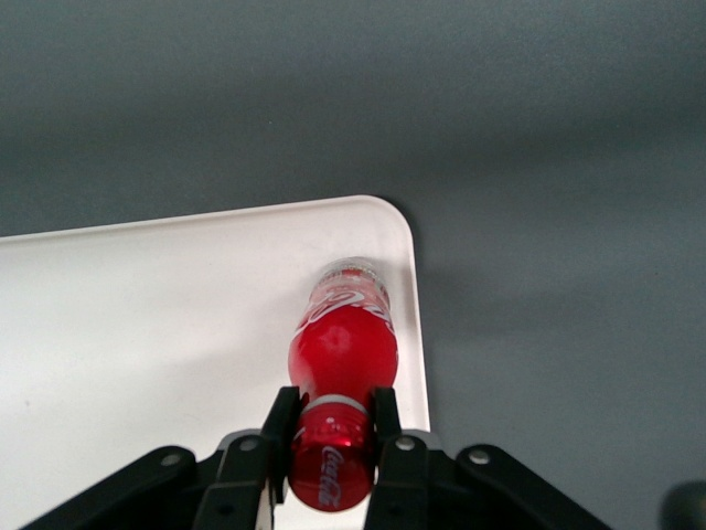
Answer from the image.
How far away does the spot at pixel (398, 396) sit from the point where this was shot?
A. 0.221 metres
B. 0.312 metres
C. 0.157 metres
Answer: B
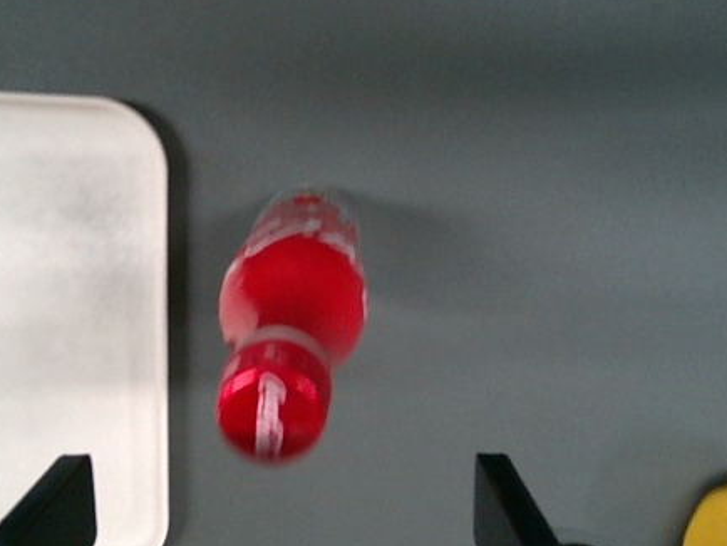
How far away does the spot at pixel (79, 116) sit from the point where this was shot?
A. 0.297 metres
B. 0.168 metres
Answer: A
